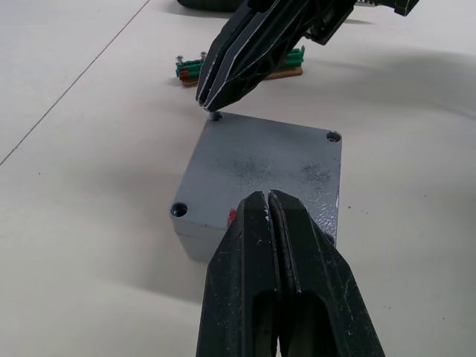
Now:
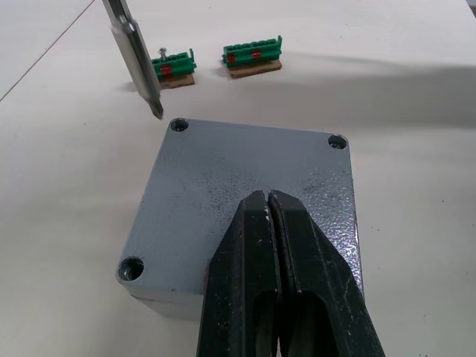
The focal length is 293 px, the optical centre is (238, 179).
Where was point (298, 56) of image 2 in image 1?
[318, 64]
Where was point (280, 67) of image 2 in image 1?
[301, 73]
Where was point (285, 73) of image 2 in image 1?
[304, 78]
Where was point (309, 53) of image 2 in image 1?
[328, 62]
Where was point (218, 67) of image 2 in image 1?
hidden
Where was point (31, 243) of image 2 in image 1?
[98, 196]
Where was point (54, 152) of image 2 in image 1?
[114, 130]
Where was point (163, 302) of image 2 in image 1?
[198, 237]
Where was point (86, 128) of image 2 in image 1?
[139, 113]
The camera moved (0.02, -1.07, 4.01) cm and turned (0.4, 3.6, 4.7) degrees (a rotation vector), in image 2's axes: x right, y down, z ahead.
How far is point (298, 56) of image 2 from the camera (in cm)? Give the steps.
Same point in image 1: (318, 64)
Lens distortion: small
Corrected for the turn = (318, 64) rotated by (-0.4, -3.6, -4.7) degrees = (289, 63)
Shift in x = 289 - 298 = -9 px, too small to triangulate
Depth by eye ≈ 23.4 cm
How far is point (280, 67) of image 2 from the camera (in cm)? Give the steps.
Same point in image 1: (301, 73)
Lens distortion: small
Corrected for the turn = (301, 73) rotated by (-0.4, -3.6, -4.7) degrees = (273, 72)
Shift in x = 273 - 280 = -7 px, too small to triangulate
Depth by eye ≈ 22.3 cm
